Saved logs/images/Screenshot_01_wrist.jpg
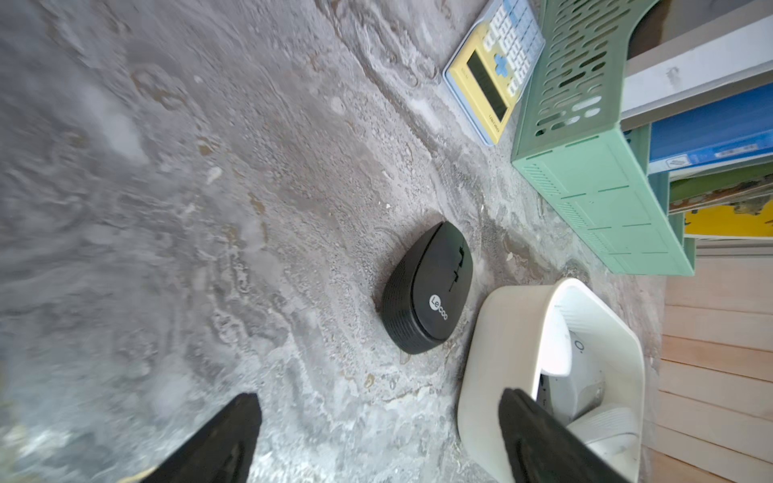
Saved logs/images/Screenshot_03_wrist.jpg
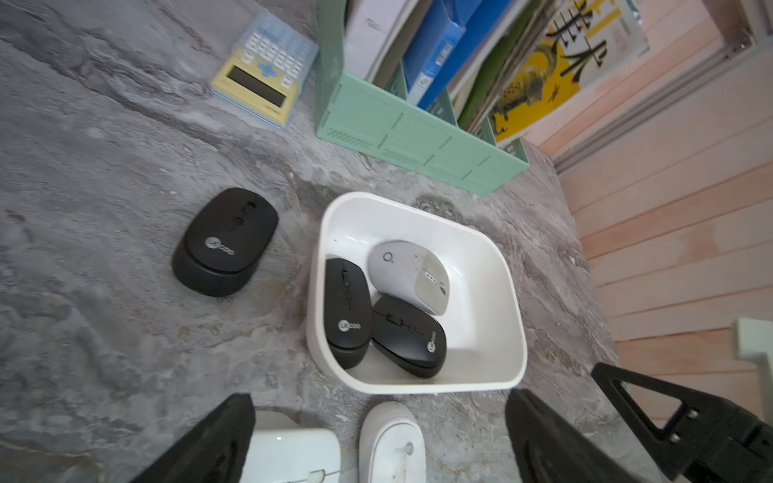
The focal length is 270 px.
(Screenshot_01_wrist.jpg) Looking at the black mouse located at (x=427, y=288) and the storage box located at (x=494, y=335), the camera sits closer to the black mouse.
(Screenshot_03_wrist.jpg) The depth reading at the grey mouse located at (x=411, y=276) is 28.9 cm.
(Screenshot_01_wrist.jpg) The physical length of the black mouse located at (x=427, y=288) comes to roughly 9.3 cm.
